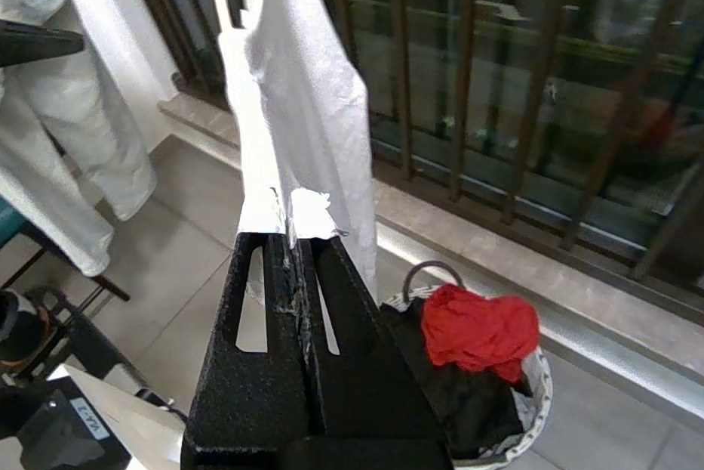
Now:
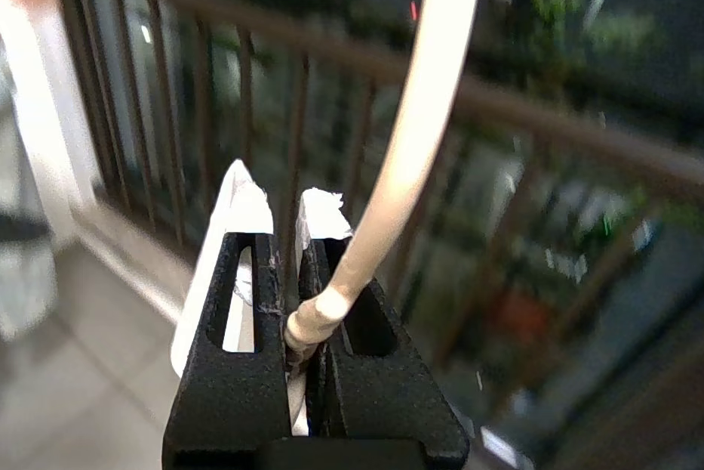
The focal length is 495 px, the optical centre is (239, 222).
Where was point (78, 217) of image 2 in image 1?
[167, 113]
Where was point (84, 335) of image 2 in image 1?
[194, 216]
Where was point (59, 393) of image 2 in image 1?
[186, 267]
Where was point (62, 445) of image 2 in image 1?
[196, 306]
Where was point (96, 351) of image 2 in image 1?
[209, 229]
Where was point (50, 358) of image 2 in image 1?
[172, 241]
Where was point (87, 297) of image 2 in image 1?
[192, 186]
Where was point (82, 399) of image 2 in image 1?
[205, 268]
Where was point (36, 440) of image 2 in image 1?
[175, 305]
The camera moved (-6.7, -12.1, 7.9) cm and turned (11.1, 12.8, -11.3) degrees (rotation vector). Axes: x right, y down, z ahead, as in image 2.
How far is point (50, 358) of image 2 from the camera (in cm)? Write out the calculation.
Same point in image 1: (172, 241)
Lens distortion: small
With the camera's turn undone = (172, 241) rotated by (-11.1, -12.8, 11.3) degrees = (38, 316)
Shift in y = 316 − 358 = -42 px
Pixels from centre = 316 − 222 = 94 px
Depth = (focal length × move down − pixels from centre × move ahead) / shift = (495 × (-12.1) − 94 × 7.9) / (-42) = (-5989.5 − 742.6) / (-42) = -6732.1 / (-42) = 160.3 cm
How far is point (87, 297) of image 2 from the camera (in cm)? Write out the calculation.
Same point in image 1: (192, 186)
Lens distortion: small
With the camera's turn undone = (192, 186) rotated by (-11.1, -12.8, 11.3) degrees = (75, 262)
Shift in y = 262 − 297 = -35 px
Pixels from centre = 262 − 222 = 40 px
Depth = (focal length × move down − pixels from centre × move ahead) / shift = (495 × (-12.1) − 40 × 7.9) / (-35) = (-5989.5 − 316) / (-35) = -6305.5 / (-35) = 180.2 cm
